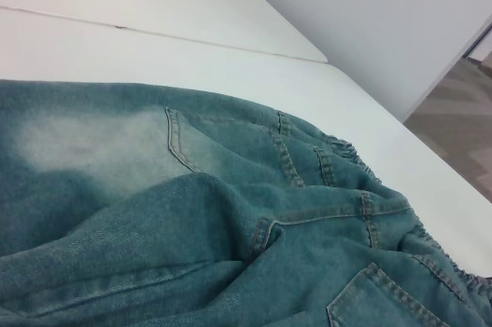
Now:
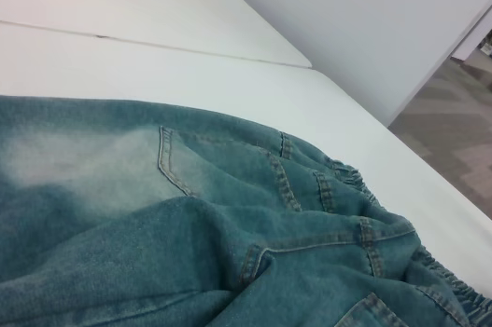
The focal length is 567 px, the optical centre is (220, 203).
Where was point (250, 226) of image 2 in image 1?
[257, 201]
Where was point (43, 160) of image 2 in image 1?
[58, 141]
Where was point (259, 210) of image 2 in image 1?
[264, 186]
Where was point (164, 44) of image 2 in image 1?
[163, 28]
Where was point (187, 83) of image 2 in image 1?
[187, 66]
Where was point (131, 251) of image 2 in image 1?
[149, 223]
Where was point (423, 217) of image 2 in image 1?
[418, 193]
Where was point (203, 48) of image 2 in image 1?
[200, 32]
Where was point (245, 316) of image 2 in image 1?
[257, 283]
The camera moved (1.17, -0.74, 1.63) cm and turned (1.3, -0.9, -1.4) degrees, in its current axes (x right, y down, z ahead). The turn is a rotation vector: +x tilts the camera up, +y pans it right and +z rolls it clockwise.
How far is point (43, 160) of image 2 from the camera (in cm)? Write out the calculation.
Same point in image 1: (58, 141)
Lens distortion: small
With the camera's turn undone = (58, 141) rotated by (-1.3, 0.9, 1.4) degrees = (69, 150)
Disparity in x = 69 - 43 = 26 px
Pixels from centre = 69 - 220 = -151 px
Depth = (focal length * move right - pixels from centre * move ahead) / disparity = (567 * 1.17 - (-151) * 1.63) / 26 = (663.39 - (-246.13)) / 26 = 909.52 / 26 = 35.0 cm
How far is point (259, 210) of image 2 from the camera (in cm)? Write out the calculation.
Same point in image 1: (264, 186)
Lens distortion: small
With the camera's turn undone = (264, 186) rotated by (-1.3, 0.9, 1.4) degrees = (273, 200)
Disparity in x = 273 - 259 = 14 px
Pixels from centre = 273 - 220 = 53 px
Depth = (focal length * move right - pixels from centre * move ahead) / disparity = (567 * 1.17 - 53 * 1.63) / 14 = (663.39 - 86.39) / 14 = 577 / 14 = 41.2 cm
